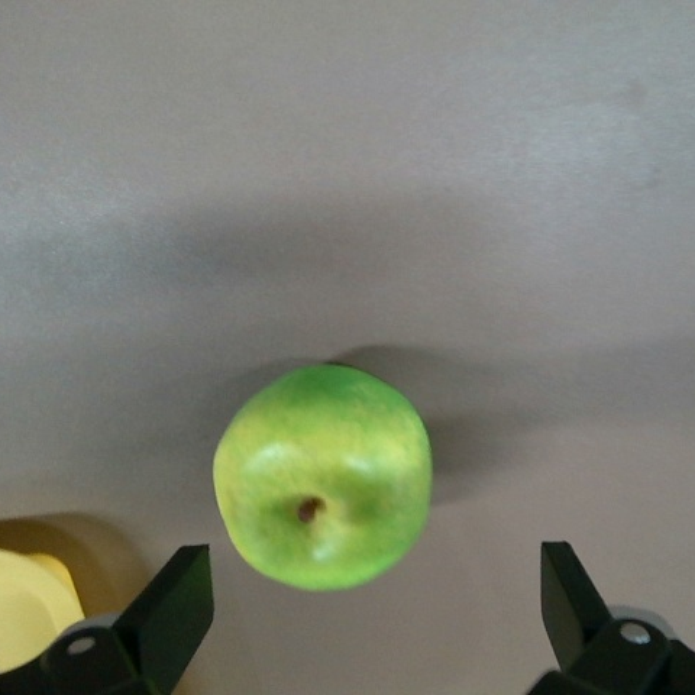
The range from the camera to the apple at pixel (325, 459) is 18.6 cm.
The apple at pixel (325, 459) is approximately 7.7 cm in width.
